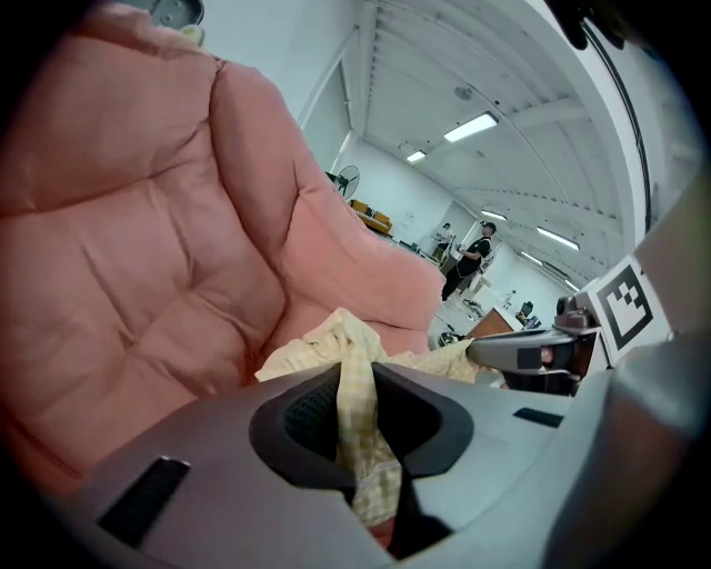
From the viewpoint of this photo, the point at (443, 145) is 290.3 cm away.
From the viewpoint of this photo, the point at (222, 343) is 17.9 cm away.
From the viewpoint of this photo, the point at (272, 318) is 27.6 cm away.
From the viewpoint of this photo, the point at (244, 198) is 23.0 cm away.
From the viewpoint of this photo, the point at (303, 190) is 28.8 cm away.
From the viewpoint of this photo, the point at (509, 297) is 424.0 cm away.
